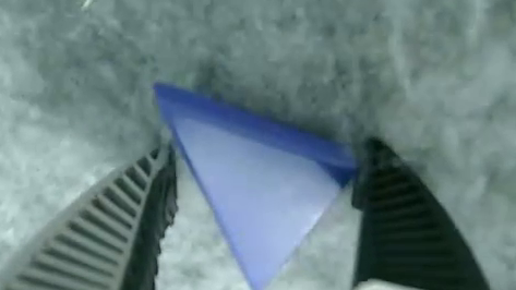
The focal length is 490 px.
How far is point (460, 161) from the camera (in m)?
0.118
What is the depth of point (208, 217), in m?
0.124
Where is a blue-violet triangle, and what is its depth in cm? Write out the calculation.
Position in the image: (255, 183)
Opposite edges: (201, 191), (311, 133)
Span in the image = √((311 − 201)² + (191 − 133)²) = 124 px
Real span ≈ 2.8 cm
Depth = focal length × real span / span in the image = 490 × 2.8 / 124 = 11.1 cm
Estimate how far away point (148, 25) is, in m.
0.099
